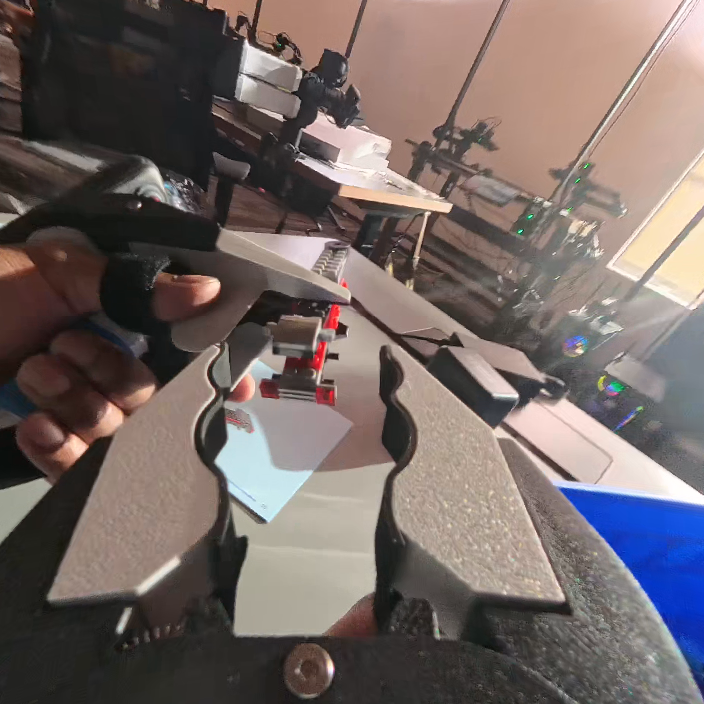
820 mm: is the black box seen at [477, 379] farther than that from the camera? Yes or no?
no

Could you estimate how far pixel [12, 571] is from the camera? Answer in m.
0.056 m

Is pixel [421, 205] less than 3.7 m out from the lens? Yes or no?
yes

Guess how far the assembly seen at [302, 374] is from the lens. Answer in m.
0.170 m

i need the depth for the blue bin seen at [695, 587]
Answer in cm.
28.7 cm

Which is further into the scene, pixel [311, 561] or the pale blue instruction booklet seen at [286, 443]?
the pale blue instruction booklet seen at [286, 443]

